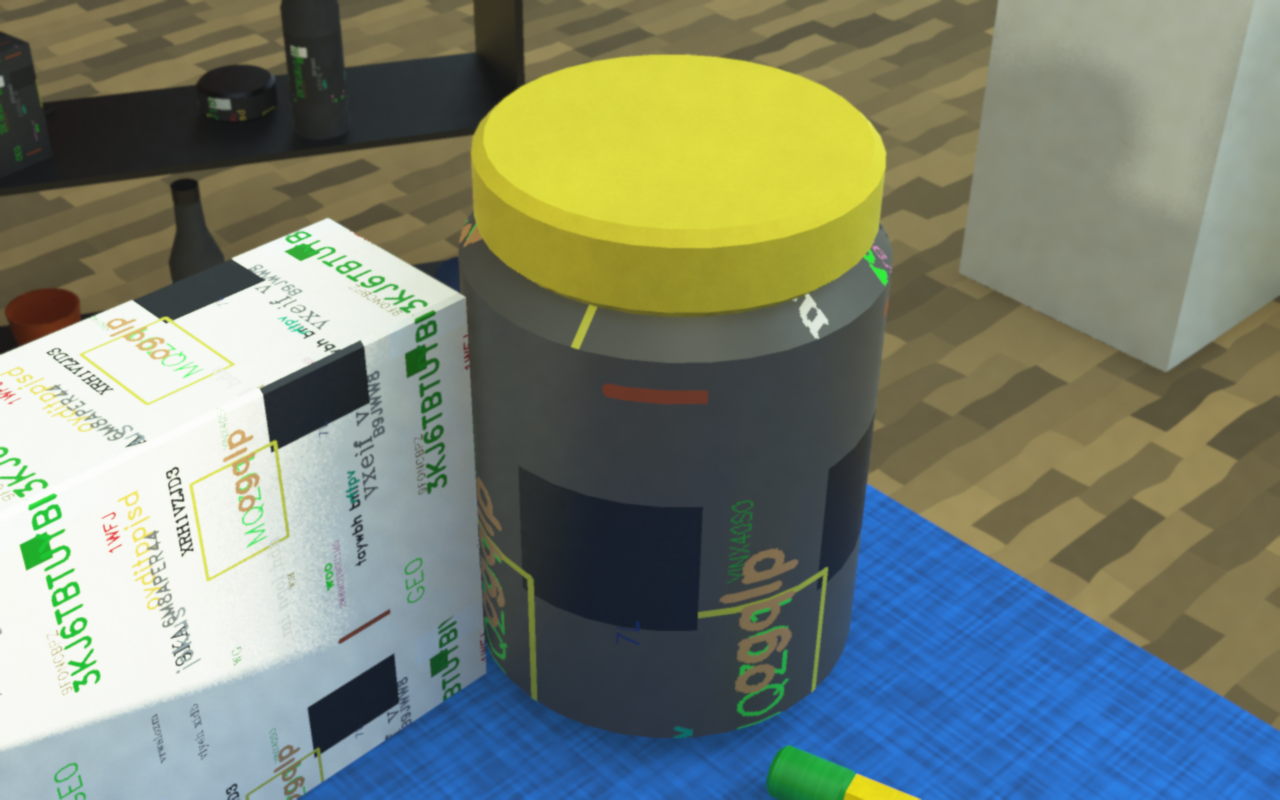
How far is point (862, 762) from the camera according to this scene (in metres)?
0.297

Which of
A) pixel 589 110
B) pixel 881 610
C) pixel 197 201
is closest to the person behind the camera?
pixel 589 110

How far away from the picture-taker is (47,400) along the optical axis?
9.39 inches

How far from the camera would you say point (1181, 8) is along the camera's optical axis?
1735 millimetres

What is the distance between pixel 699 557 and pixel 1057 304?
1.819 meters

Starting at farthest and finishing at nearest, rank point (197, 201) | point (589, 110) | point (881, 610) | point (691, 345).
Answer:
point (197, 201) → point (881, 610) → point (589, 110) → point (691, 345)

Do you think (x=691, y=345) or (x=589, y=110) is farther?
(x=589, y=110)

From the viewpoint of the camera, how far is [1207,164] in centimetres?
178.5

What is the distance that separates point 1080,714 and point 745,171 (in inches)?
4.95

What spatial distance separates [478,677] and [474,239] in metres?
0.088

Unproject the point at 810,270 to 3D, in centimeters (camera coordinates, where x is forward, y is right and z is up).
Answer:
(24.8, 2.6, 1.9)

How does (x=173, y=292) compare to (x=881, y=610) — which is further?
(x=881, y=610)

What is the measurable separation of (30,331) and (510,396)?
5.551ft

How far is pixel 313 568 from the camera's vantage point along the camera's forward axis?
26.5 centimetres

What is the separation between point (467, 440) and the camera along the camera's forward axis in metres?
0.280

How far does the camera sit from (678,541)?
0.267 m

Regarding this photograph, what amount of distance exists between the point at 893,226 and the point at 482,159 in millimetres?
2002

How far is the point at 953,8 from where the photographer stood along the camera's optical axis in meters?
2.850

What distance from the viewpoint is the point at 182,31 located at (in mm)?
2722

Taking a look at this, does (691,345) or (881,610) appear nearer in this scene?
(691,345)

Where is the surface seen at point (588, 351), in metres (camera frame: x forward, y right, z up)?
(0.249, -0.008, 0.007)

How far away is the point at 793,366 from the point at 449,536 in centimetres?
7.2

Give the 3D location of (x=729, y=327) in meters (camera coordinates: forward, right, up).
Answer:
(0.248, 0.013, 0.011)
